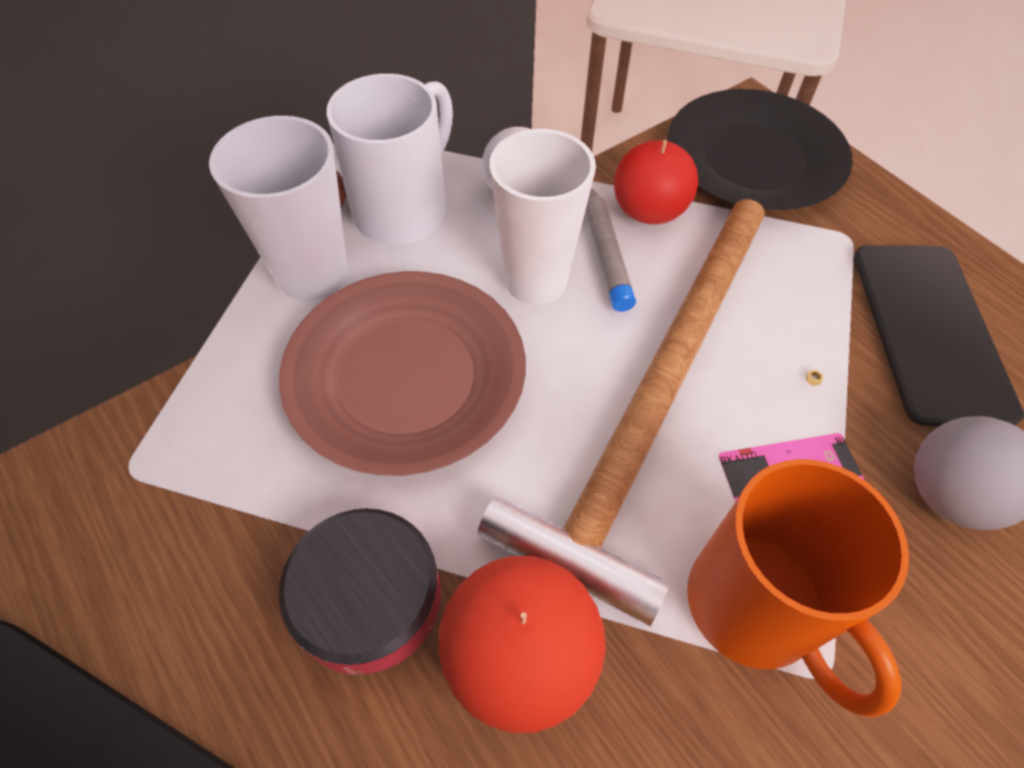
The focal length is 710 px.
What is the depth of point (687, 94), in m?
1.881
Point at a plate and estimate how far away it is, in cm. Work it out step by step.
Position in the image: (402, 373)
Edge pixels: (279, 373), (525, 373)
Size in pixels = 525 - 279 = 246 px
Actual size ≈ 16.4 cm
Depth = focal length × actual size / size in pixels = 710 × 16.4 / 246 = 47.3 cm
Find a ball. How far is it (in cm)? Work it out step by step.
Position in the image: (973, 472)
Edge pixels: (969, 417), (969, 527)
Size in pixels = 527 - 417 = 110 px
Actual size ≈ 6.3 cm
Depth = focal length × actual size / size in pixels = 710 × 6.3 / 110 = 40.7 cm
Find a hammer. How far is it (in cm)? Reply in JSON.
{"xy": [629, 447], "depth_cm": 43.8}
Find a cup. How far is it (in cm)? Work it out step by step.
Position in the image: (292, 216)
Edge pixels: (250, 121), (344, 279)
Size in pixels = √((344 - 250)² + (279 - 121)²) = 184 px
Actual size ≈ 12.2 cm
Depth = focal length × actual size / size in pixels = 710 × 12.2 / 184 = 47.1 cm
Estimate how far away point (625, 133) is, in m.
1.795
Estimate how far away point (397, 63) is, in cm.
85.7
